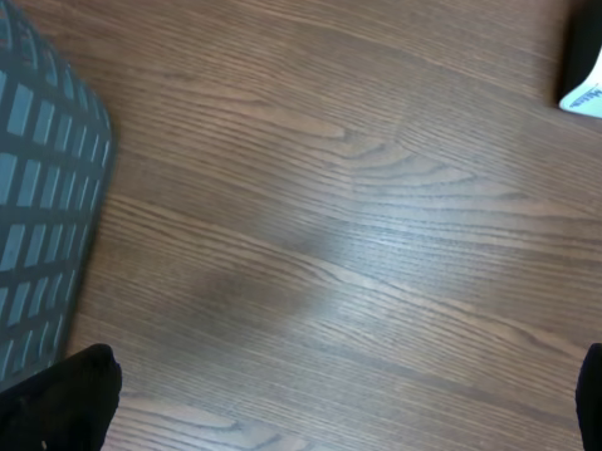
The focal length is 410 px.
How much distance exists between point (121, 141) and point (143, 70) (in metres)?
0.07

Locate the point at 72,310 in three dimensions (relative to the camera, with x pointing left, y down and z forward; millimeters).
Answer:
(193, 72, 353)

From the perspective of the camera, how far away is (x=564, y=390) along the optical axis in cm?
37.5

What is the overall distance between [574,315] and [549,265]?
55 mm

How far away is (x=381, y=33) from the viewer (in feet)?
1.25

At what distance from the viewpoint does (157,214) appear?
14.71 inches

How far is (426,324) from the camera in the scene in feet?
1.23

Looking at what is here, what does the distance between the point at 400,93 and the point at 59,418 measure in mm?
369

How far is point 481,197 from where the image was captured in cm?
37.9

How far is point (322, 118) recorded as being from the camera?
0.38 m

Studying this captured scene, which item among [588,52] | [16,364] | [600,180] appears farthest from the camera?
[600,180]

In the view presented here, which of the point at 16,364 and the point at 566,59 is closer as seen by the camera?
the point at 16,364

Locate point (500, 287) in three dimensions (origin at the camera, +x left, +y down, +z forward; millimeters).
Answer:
(-190, 59, 377)

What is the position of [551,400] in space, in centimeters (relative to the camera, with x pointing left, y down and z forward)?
(-24.0, 16.8, 37.5)

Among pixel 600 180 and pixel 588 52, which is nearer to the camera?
pixel 588 52

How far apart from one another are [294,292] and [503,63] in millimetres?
297

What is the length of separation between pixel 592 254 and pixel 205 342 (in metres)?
0.38

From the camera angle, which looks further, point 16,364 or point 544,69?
point 544,69

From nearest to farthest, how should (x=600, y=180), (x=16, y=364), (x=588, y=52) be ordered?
1. (x=16, y=364)
2. (x=588, y=52)
3. (x=600, y=180)

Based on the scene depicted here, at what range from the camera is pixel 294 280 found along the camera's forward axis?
37.4 cm

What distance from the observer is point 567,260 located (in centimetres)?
37.9

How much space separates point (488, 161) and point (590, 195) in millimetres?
108

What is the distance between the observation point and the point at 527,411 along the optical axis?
1.227 ft
